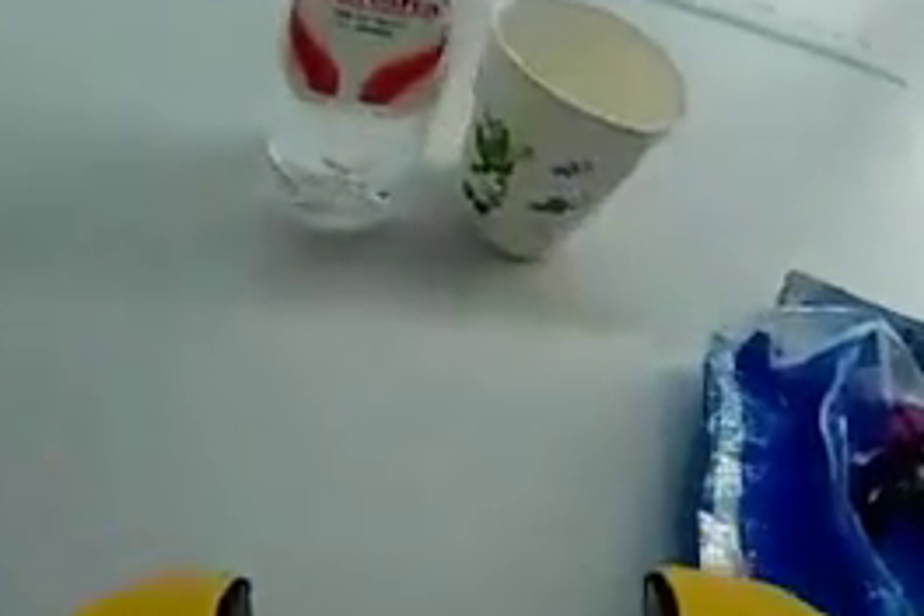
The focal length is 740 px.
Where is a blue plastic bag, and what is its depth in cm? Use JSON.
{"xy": [824, 463], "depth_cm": 21.7}
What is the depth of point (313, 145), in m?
0.23
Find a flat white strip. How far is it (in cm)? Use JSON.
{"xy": [750, 19], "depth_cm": 48.5}
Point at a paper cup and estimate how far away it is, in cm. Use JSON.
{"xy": [558, 120], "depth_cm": 22.1}
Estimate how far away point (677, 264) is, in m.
0.30
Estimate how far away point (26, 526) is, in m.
0.17
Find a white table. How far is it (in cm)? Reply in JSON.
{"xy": [78, 334], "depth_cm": 21.2}
